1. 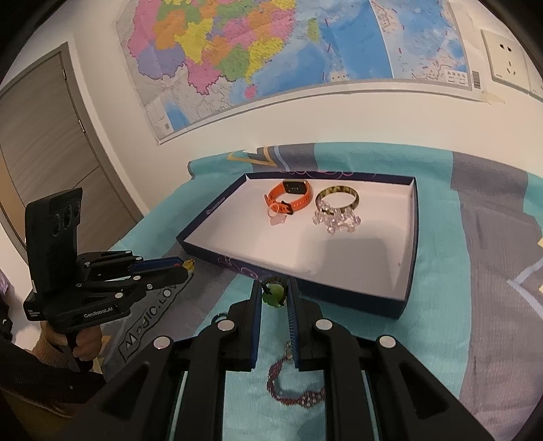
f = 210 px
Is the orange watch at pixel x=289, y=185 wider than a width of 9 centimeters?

no

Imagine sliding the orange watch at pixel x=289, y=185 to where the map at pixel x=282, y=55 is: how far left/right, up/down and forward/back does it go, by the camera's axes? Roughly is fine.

left by 1 centimeter, up by 24 centimeters, back by 5 centimeters

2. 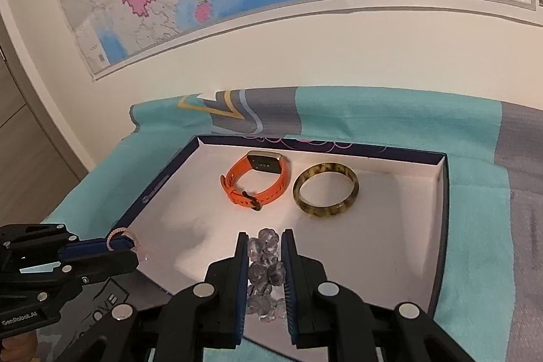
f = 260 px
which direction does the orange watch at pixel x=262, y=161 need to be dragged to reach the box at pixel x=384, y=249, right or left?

right

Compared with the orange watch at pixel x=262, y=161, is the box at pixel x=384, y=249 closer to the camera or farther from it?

closer

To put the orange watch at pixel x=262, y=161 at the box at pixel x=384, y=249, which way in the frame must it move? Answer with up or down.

down

